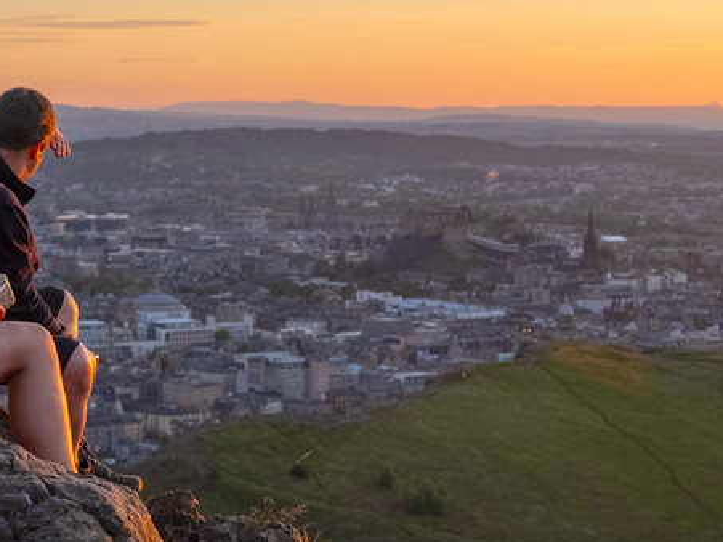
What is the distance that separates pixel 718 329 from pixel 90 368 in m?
66.2

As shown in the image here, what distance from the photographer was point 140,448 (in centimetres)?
3464

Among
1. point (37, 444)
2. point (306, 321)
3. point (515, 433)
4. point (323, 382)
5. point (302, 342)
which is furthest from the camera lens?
point (306, 321)

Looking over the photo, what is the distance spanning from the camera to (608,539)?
21.2 m

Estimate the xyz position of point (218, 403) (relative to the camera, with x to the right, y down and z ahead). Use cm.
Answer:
(-504, 467, 4729)

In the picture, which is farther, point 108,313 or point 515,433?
point 108,313

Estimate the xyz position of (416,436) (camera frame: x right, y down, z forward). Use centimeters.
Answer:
(93, 284, 2303)

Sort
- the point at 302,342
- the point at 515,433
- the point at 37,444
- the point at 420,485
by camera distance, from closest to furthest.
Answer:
the point at 37,444 → the point at 420,485 → the point at 515,433 → the point at 302,342

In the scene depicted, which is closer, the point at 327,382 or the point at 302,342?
the point at 327,382

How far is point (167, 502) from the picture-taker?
6.61 metres

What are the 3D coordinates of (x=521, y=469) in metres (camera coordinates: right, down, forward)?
(2.75, 3.41, 23.24)

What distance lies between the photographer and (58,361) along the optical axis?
514 cm

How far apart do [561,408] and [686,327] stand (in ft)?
147

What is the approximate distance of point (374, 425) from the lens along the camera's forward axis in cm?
2314

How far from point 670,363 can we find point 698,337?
34172 millimetres

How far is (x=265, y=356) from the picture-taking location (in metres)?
55.6

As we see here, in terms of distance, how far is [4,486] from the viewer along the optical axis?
14.1 ft

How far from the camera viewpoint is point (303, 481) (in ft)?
63.9

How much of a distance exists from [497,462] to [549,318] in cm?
5303

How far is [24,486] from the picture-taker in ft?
14.2

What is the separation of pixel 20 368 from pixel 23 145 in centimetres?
127

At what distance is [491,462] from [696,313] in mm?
53882

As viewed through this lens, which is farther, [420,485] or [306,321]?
[306,321]
